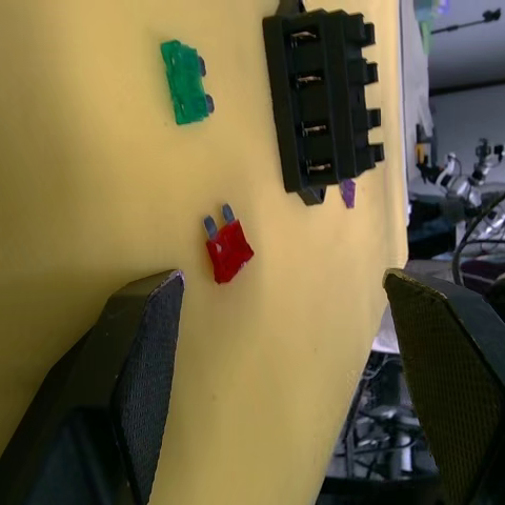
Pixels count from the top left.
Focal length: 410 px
Prompt: The green fuse @ [186, 67], length end to end?
Response: 1.9 centimetres

Prompt: I'm wondering how far the green fuse @ [186, 67] is from the red fuse @ [230, 251].
(A) 2.8 centimetres (B) 5.2 centimetres (C) 1.5 centimetres (D) 0.8 centimetres
Response: (B) 5.2 centimetres

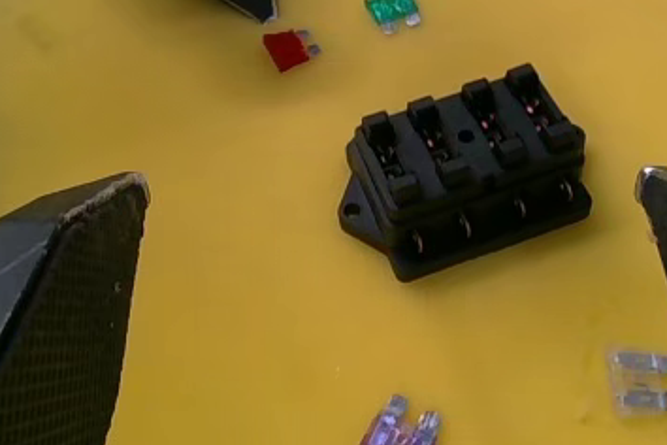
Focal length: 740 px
Prompt: The black fuse box, length end to end?
(A) 7.7 centimetres (B) 3.7 centimetres
Response: (A) 7.7 centimetres

Prompt: I'm wondering how far the green fuse @ [394, 6] is from the red fuse @ [289, 46].
(A) 7.3 centimetres (B) 2.7 centimetres (C) 4.5 centimetres
Response: (C) 4.5 centimetres

